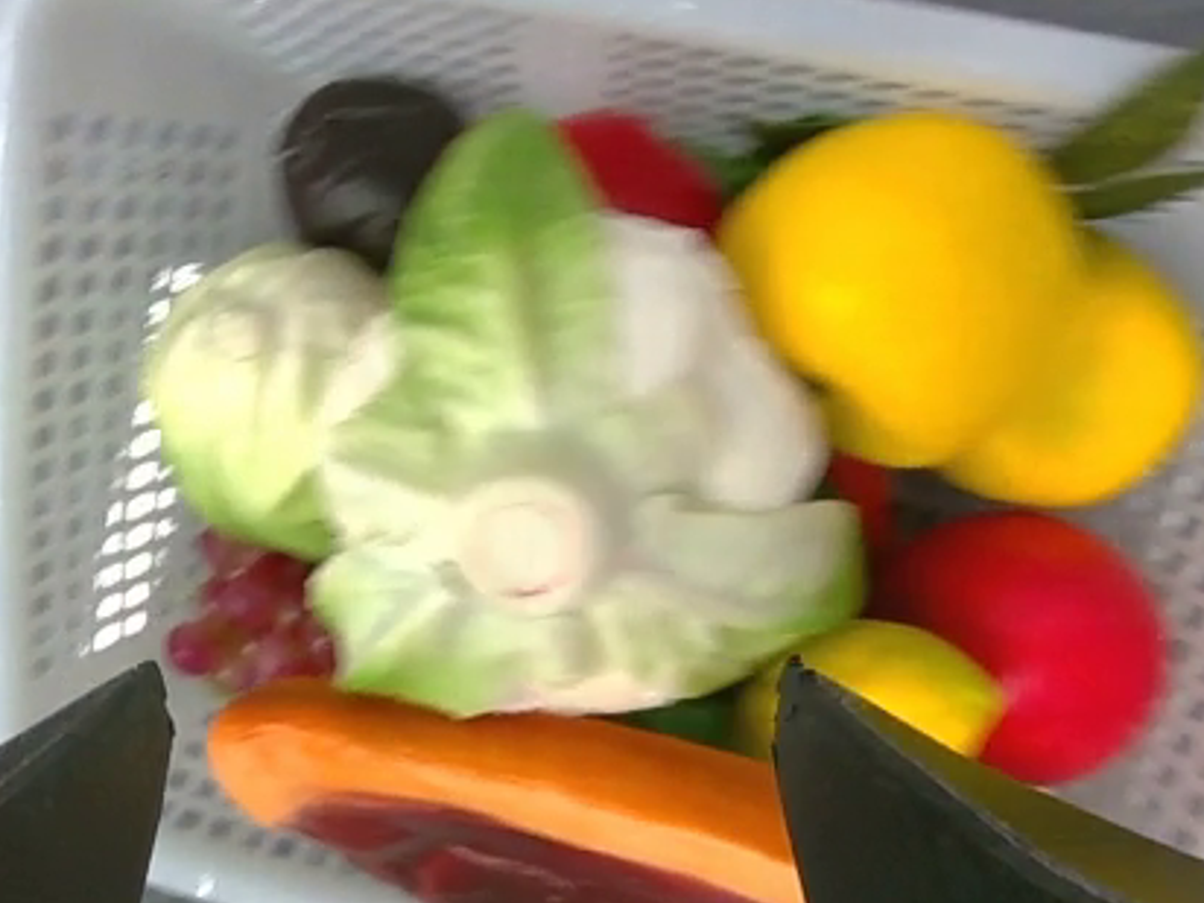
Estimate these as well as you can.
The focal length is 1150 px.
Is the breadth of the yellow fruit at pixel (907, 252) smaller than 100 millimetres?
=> Yes
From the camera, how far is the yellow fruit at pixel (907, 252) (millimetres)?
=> 233 millimetres
